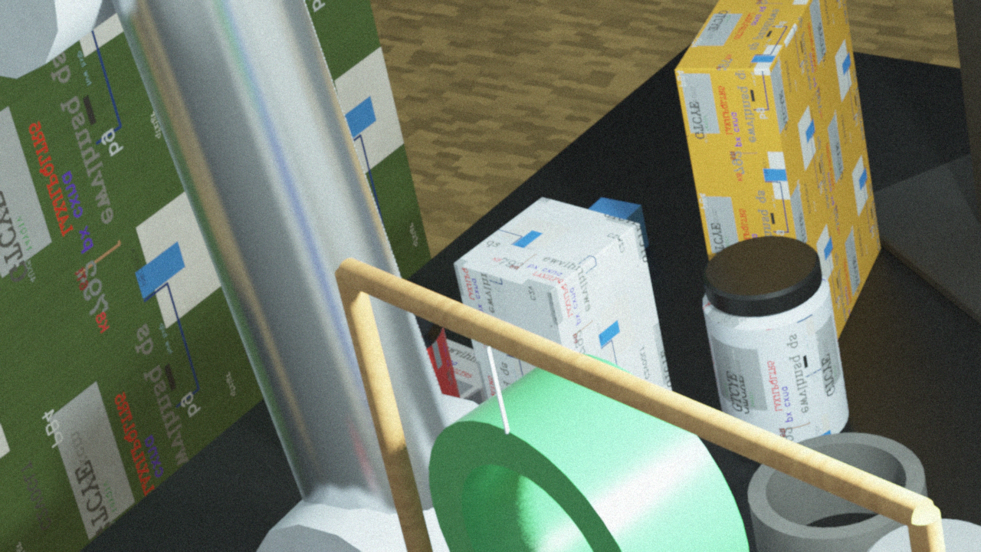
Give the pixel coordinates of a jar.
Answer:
(775, 338)

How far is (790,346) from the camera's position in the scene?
5.157 ft

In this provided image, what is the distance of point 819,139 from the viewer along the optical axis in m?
1.661

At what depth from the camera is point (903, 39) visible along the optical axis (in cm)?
358.0

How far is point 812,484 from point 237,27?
48.2 cm

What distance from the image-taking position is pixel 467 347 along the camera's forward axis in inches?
68.60

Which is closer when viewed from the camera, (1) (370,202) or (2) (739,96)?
(1) (370,202)

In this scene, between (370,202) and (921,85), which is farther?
(921,85)

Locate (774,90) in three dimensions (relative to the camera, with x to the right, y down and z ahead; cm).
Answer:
(16.1, -10.5, 157.9)

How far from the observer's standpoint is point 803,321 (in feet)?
5.144

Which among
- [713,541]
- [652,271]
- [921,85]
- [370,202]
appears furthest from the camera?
[921,85]

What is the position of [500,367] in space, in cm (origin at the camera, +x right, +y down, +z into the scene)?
(0.6, 4.9, 150.4)

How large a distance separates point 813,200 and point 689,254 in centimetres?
18.8

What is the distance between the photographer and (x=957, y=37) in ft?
5.593

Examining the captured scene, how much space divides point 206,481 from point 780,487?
0.378 m

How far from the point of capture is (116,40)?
2118 mm

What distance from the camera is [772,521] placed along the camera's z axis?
148.7 centimetres

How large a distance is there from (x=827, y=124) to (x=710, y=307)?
15.8cm
